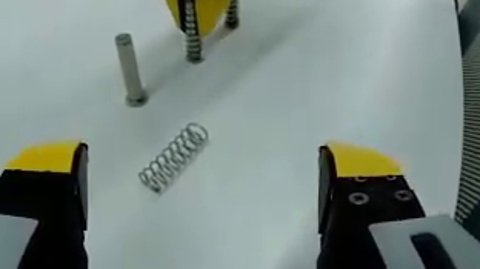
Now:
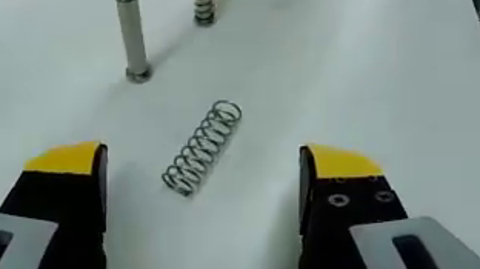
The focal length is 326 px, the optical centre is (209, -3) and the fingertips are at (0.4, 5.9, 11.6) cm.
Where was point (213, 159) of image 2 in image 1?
[180, 169]
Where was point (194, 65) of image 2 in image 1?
[180, 95]
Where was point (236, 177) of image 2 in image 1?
[204, 187]
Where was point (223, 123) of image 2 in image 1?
[192, 141]
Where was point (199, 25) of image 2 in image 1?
[190, 62]
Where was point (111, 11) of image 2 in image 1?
[114, 51]
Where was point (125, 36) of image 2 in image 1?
[124, 71]
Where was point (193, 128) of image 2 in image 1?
[168, 142]
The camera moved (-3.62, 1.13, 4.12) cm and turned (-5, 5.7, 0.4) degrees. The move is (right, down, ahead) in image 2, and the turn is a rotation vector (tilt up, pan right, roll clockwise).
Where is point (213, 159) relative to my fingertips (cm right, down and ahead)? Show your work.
Same point in image 1: (180, 169)
Lens distortion: too large to triangulate
Depth ≈ 14.0 cm
Right of the camera ≈ 0.2 cm
Down from the camera ≈ 7.7 cm
From the fingertips = (right, down, depth) − fingertips = (0.2, 7.7, 14.0) − (0.4, 5.9, 11.6) = (-0.2, 1.8, 2.4) cm
If I closed now, would that point be between the fingertips? no
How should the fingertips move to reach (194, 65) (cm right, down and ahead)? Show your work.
Same point in image 1: (180, 95)
Lens distortion: small
Corrected for the turn = (180, 95) rotated by (5, -5.7, -0.4) degrees = (148, 66)
Disparity in x = 148 − 194 = -46 px
Pixels from centre = 148 − 209 = -61 px
Depth = (focal length × move right − pixels from centre × move ahead) / disparity = (326 × (-3.62) − (-61) × 4.12) / (-46) = (-1180.12 − (-251.32)) / (-46) = -928.8 / (-46) = 20.2 cm
Right of the camera = (x − centre x) × depth / focal length = (194 − 209) × 20.2 / 326 = -0.9 cm
Down from the camera = (y − centre y) × depth / focal length = (65 − (-3)) × 20.2 / 326 = 4.2 cm
From the fingertips = (right, down, depth) − fingertips = (-0.9, 4.2, 20.2) − (0.4, 5.9, 11.6) = (-1.3, -1.7, 8.6) cm
If I closed now, would that point be between the fingertips? no
